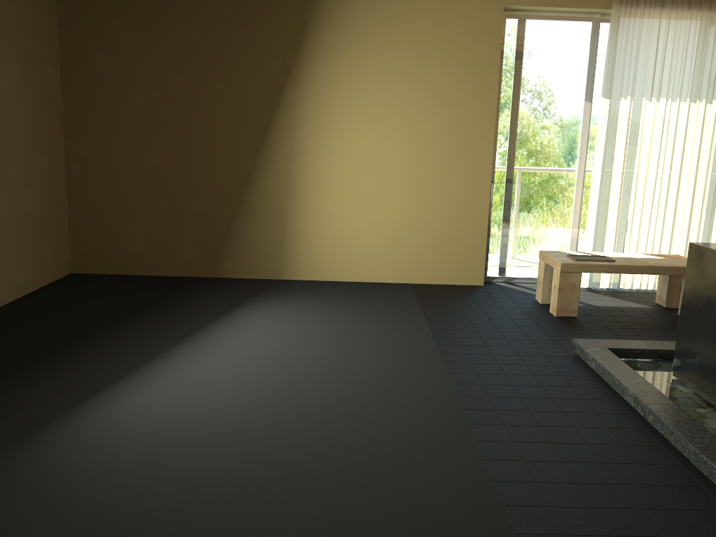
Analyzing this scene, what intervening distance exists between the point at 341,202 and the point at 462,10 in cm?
183

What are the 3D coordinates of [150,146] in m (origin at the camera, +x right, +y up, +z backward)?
(-1.72, 1.01, -5.17)

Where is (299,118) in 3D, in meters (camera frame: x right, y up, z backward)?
(-0.48, 1.24, -5.14)

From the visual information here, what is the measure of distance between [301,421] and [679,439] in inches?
61.6

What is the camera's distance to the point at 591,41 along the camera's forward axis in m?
5.20

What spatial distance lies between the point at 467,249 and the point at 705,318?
247 centimetres

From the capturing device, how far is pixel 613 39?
5.00 m

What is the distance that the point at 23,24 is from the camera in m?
4.45

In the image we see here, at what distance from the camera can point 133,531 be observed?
194 cm

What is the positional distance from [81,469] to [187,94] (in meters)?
3.57

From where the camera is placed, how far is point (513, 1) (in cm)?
497

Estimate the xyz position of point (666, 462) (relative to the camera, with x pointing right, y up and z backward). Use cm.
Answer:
(122, -77, -248)

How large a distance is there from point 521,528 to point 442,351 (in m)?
1.71

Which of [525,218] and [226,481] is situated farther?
[525,218]

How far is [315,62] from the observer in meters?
5.05

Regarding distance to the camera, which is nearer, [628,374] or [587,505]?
[587,505]

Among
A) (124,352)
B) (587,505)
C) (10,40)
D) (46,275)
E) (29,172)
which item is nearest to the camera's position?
(587,505)

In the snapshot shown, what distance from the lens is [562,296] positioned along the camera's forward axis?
449 centimetres

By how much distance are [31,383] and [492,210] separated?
3847 millimetres

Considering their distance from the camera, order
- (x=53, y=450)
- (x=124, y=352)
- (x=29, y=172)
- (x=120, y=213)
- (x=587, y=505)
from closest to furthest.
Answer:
(x=587, y=505), (x=53, y=450), (x=124, y=352), (x=29, y=172), (x=120, y=213)

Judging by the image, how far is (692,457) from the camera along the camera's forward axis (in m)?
2.48

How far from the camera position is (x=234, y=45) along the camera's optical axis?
5.01 m
